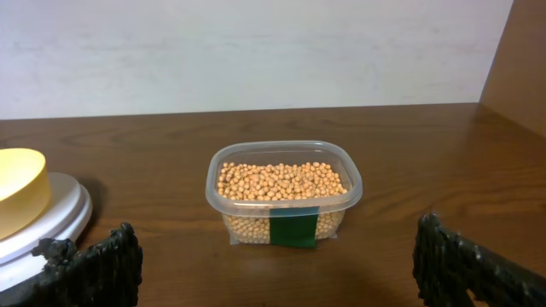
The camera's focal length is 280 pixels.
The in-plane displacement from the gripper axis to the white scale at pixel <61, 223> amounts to 22cm to the left and 11cm down.
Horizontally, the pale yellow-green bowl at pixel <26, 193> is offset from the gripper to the left.
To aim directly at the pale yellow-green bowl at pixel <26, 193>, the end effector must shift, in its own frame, down.
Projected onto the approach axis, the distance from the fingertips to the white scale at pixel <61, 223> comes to 15cm.
